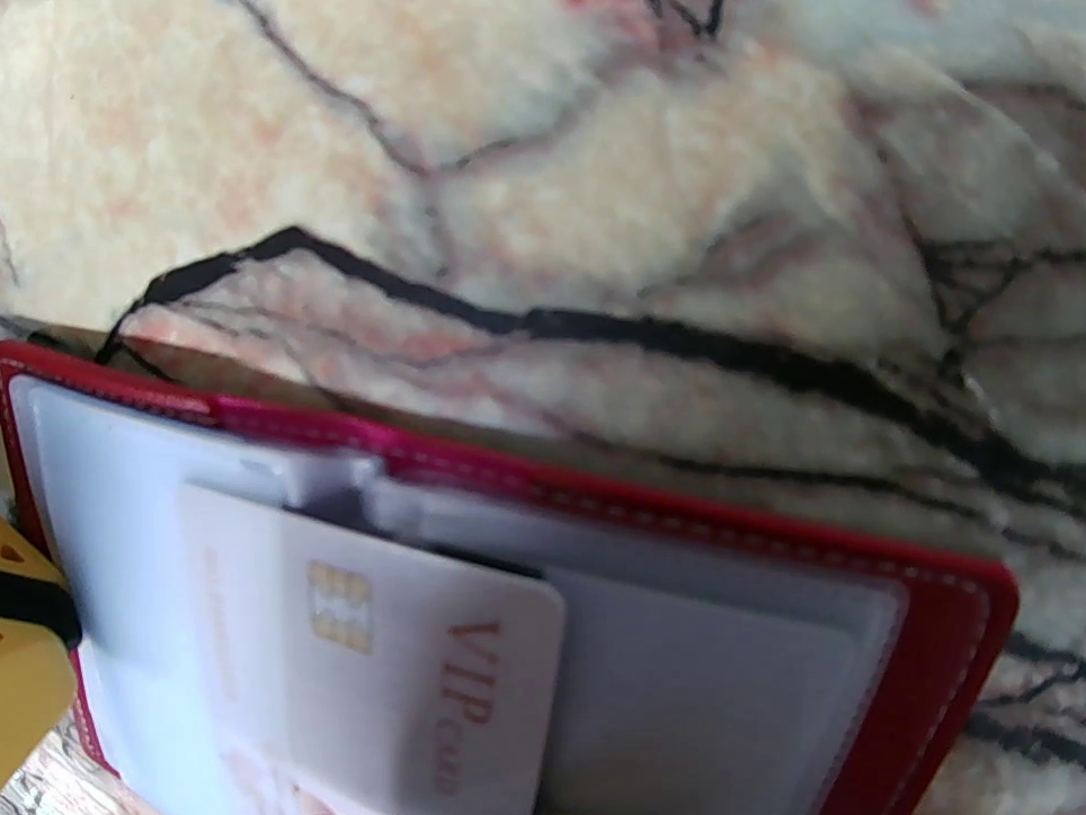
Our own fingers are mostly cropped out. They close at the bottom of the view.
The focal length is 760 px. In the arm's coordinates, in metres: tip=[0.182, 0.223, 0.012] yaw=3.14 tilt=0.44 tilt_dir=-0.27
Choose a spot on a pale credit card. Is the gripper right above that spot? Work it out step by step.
Pale credit card: pixel (380, 679)
Spot straight below the gripper: (476, 771)
Gap right in the picture ≈ -0.014 m
Gap up in the picture ≈ 0.011 m
Picture right, in the arm's axes = (cos(yaw), sin(yaw)) = (cos(3.14), sin(3.14)) = (-1.000, 0.002)
Picture up, in the arm's axes = (-sin(yaw), cos(yaw)) = (-0.002, -1.000)
Move = gap right · picture right + gap up · picture up = -0.014 · (-1.000, 0.002) + 0.011 · (-0.002, -1.000) = (0.014, -0.011) m
Target = tip + move = (0.182, 0.223) + (0.014, -0.011) = (0.196, 0.212) m
Distance to move = √(0.014² + (-0.011)²) = 0.018 m
Lined up (within 0.02 m)? 0.018 < 0.02, so yes
